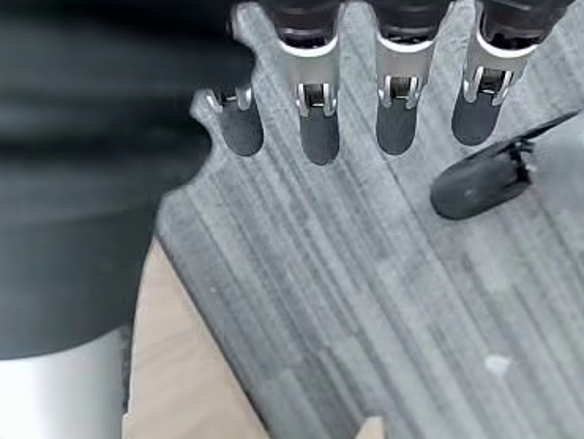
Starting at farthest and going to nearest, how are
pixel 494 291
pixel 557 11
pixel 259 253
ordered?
pixel 259 253
pixel 494 291
pixel 557 11

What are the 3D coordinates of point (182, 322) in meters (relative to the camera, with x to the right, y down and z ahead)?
(-0.145, 0.137, 0.648)

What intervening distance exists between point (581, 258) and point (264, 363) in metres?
0.42

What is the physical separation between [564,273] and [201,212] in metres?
0.46

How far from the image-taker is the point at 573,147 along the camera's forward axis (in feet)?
1.18

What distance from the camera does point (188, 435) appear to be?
0.55m

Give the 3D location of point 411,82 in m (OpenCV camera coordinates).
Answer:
(0.036, -0.040, 0.151)

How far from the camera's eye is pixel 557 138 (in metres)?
0.42

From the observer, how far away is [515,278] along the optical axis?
0.57 m

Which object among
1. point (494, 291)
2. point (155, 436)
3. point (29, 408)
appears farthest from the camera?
point (494, 291)

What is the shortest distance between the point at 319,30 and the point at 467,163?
47.5cm

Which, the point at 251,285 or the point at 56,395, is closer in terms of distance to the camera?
the point at 56,395

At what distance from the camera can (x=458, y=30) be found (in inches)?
22.42

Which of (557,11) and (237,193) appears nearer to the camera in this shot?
(557,11)

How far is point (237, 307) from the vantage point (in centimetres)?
68.9

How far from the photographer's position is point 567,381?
56.7 cm

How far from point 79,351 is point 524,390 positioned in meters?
0.64

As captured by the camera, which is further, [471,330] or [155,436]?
[471,330]

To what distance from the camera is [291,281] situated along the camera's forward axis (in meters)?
0.66

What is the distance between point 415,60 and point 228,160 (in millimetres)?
550

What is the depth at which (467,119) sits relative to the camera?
0.16m

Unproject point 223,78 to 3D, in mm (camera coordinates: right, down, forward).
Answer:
(-8, -17, 62)

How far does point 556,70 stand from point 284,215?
35.1 centimetres
